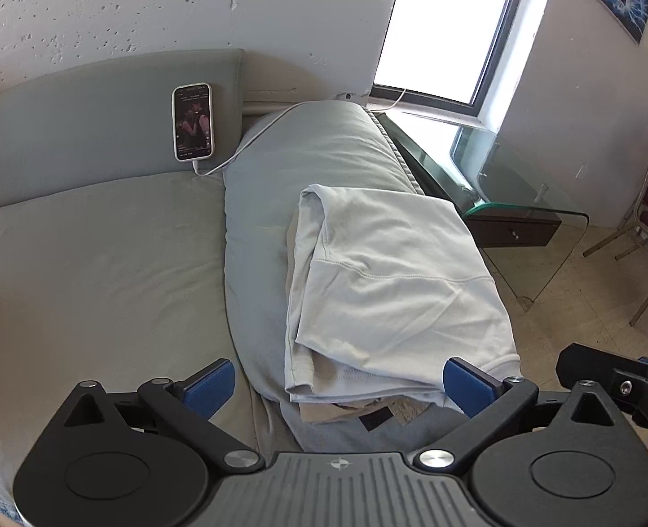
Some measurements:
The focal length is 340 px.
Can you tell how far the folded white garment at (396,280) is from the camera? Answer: 33 centimetres
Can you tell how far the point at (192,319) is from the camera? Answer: 36 centimetres
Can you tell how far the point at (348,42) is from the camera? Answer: 72 centimetres
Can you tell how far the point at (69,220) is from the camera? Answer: 48 centimetres
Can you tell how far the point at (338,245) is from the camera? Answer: 37 centimetres
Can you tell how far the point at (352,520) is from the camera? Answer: 4 centimetres
